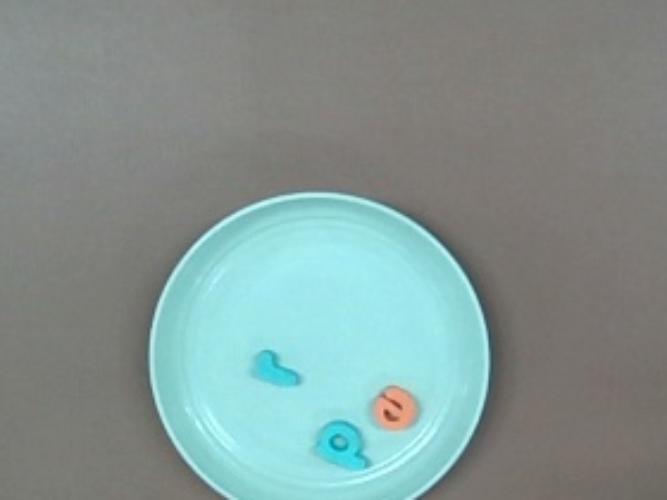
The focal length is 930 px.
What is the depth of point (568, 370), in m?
0.565
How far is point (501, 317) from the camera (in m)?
0.560
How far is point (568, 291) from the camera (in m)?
0.557
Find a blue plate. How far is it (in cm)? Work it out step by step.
Location: (320, 351)
Edge pixels: (151, 359), (489, 359)
Span in the image = 489 − 151 = 338 px
True span ≈ 19.9 cm
Distance from the camera = focal length × true span / span in the image = 930 × 19.9 / 338 = 54.8 cm
